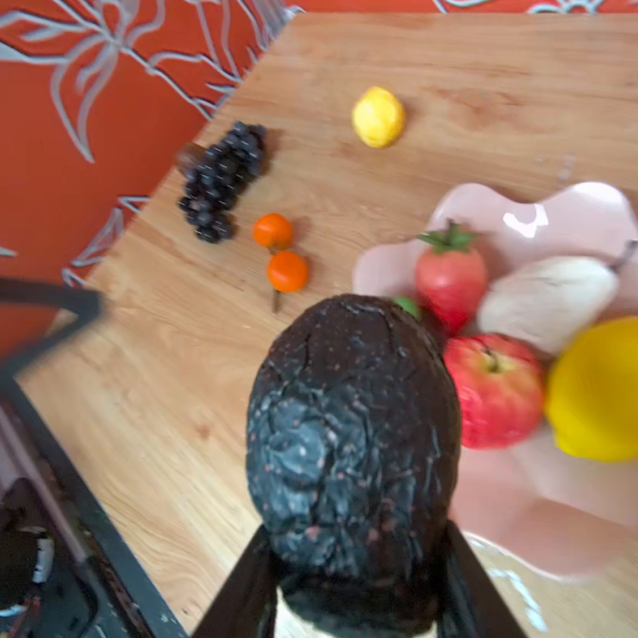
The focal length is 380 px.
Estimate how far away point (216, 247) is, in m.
0.492
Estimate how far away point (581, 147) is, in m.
0.367
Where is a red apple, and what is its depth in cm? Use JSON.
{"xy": [492, 365], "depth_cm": 24.2}
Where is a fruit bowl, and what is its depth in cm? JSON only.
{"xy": [560, 509], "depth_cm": 22.7}
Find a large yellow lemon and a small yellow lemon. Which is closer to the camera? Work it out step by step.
Large yellow lemon: pixel (620, 379), depth ≈ 20.7 cm
Small yellow lemon: pixel (379, 111), depth ≈ 42.1 cm
Compare the depths: 20.7 < 42.1
Closer to the camera: large yellow lemon
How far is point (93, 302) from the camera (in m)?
0.181
